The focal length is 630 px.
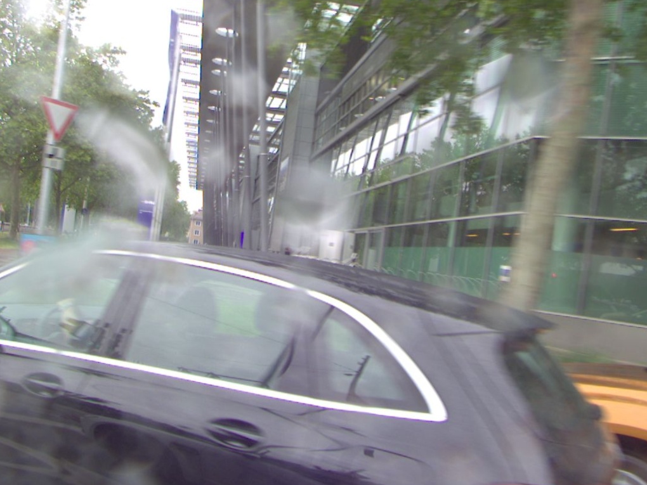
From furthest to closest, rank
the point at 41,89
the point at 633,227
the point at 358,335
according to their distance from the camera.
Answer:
the point at 633,227 → the point at 41,89 → the point at 358,335

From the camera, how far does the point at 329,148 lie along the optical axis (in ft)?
146

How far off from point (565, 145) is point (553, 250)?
128 centimetres

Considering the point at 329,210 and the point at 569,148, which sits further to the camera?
the point at 329,210

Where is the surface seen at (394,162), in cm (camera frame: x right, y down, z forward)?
(312, -348, 2936)

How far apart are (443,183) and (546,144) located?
61688mm

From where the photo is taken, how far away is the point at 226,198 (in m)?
56.0

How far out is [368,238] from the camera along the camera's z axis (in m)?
31.7

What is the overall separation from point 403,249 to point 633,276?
36.7 ft

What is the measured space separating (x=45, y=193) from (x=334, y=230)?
2978 cm

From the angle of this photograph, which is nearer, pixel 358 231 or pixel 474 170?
pixel 358 231

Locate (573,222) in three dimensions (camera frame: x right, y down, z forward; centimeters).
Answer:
(636, -47, 1711)

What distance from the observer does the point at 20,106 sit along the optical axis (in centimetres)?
3764

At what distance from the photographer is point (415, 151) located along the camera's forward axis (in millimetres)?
26804

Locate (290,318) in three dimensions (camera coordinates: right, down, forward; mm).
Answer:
(-110, 239, 2030)

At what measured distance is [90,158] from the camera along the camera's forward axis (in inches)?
1336

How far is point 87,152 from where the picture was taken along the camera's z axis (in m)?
34.9

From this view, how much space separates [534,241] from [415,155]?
61.9 feet

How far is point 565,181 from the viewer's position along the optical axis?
8303mm

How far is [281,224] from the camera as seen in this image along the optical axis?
5183 cm

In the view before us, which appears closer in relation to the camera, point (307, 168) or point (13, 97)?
point (13, 97)

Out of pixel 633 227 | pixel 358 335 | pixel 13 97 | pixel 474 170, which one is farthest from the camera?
pixel 474 170

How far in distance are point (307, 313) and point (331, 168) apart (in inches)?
1961
